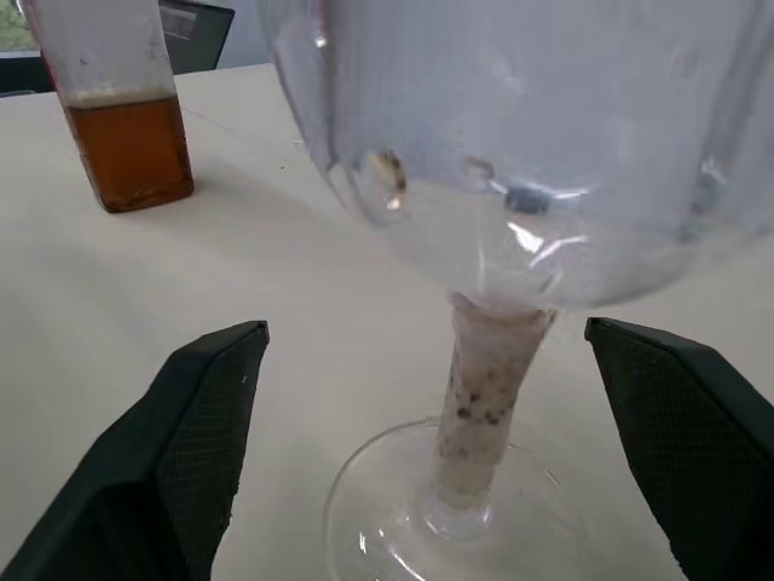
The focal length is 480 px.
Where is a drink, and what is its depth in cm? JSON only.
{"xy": [149, 162], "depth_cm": 28.7}
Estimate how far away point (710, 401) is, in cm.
6.5
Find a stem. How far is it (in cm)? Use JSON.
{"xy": [496, 345], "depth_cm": 8.7}
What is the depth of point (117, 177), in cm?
27.9
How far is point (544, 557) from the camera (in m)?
0.126
